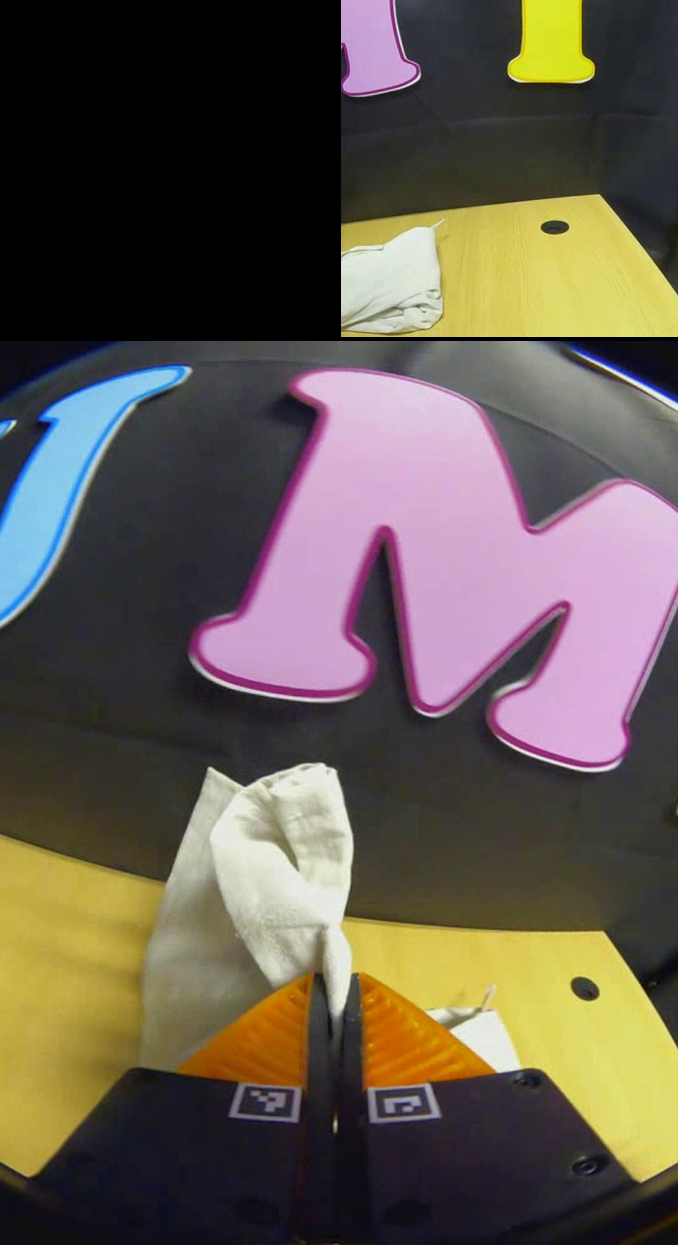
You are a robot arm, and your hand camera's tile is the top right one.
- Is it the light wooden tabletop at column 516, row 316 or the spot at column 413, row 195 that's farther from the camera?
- the spot at column 413, row 195
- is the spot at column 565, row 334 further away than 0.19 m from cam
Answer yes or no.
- yes
